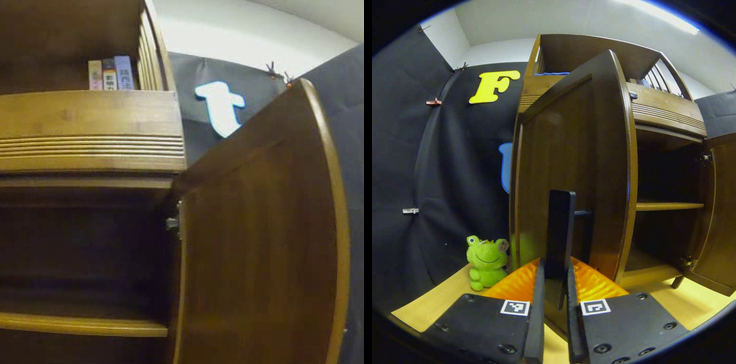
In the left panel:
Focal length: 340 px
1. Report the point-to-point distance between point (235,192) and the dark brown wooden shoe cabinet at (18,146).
310 mm.
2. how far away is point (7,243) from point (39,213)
121 mm.
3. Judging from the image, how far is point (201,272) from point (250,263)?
105 mm.
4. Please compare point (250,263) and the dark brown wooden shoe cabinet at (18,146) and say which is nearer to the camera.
Point (250,263).
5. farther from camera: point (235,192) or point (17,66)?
Point (17,66).
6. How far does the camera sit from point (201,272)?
358 mm.
